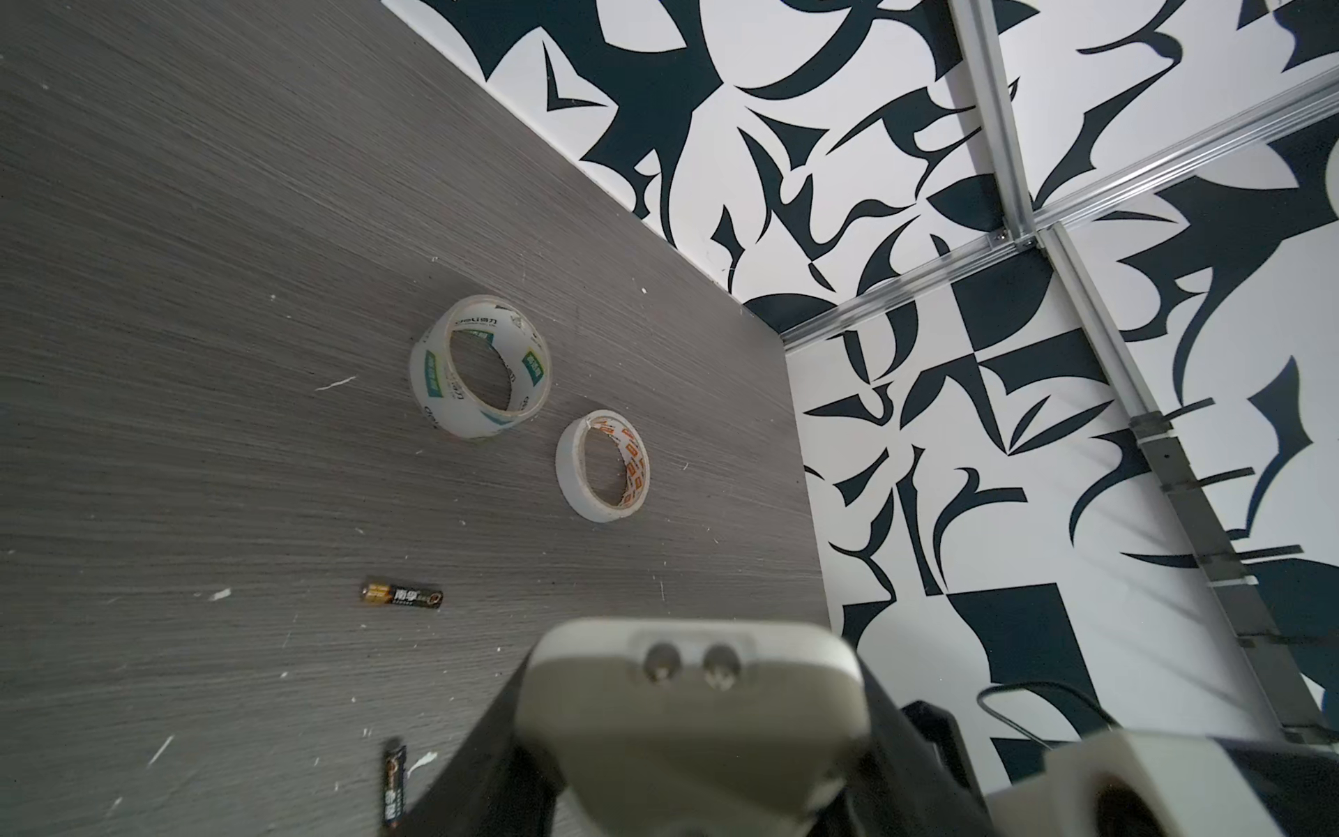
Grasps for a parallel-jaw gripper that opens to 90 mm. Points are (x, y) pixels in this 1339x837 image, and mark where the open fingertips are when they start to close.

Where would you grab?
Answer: [[393, 628], [409, 568]]

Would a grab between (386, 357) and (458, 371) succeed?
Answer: Yes

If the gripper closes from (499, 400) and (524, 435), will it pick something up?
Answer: Yes

